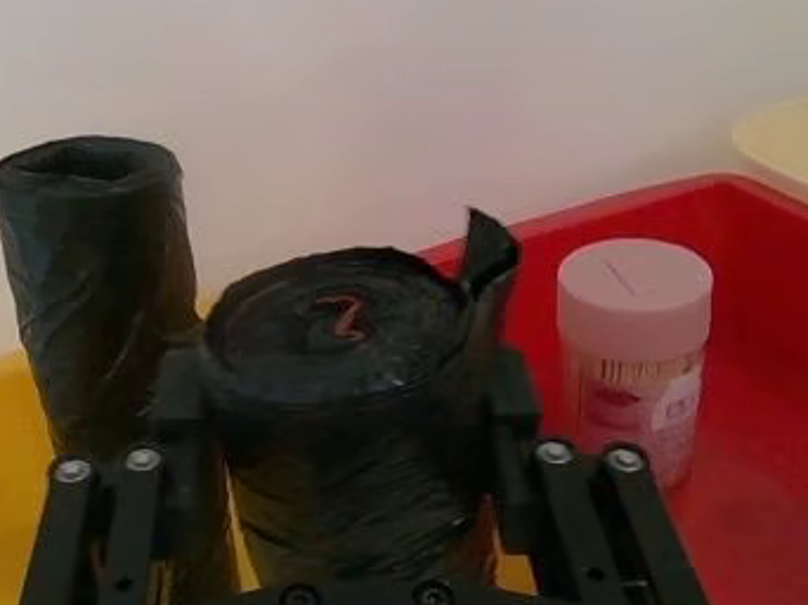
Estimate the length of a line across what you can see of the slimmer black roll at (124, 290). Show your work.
Physical size ≈ 4.8 cm
Edges: (14, 311), (195, 277)
Size in the image = √((195 - 14)² + (311 - 277)²) = 184 px
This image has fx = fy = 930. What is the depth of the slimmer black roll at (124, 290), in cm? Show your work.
Depth = focal length × physical size / size in the image = 930 × 4.8 / 184 = 24.3 cm
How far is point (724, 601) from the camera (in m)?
0.302
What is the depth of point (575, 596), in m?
0.132
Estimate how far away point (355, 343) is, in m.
0.160
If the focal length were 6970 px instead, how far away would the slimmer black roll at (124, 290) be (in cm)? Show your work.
Depth = focal length × physical size / size in the image = 6970 × 4.8 / 184 = 181.8 cm
